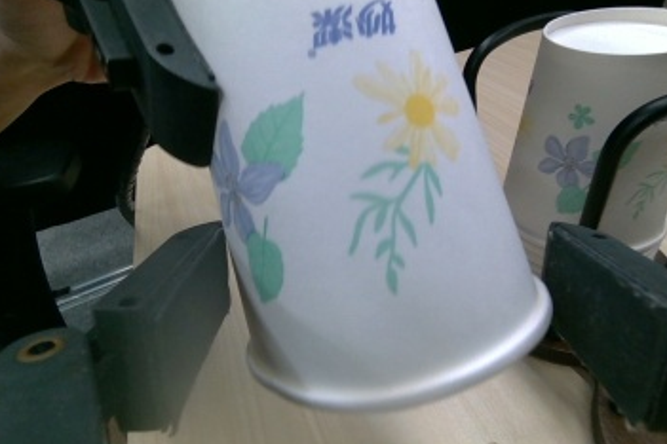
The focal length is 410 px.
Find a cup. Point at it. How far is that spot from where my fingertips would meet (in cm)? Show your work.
Where the fingertips would meet: pixel (381, 249), depth ≈ 11.2 cm
Cup: pixel (396, 296), depth ≈ 7.0 cm
Ahead = object depth - fingertip depth = 7.0 - 11.2 = -4.2 cm
Right of the fingertips ≈ -0.1 cm
Down from the fingertips ≈ 0.5 cm
Straight-line distance = √(ahead² + right² + down²) = √((-4.2)² + (-0.1)² + 0.5²) = 4.2 cm
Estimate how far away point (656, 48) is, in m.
0.13
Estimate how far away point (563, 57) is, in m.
0.14
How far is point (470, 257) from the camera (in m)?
0.07
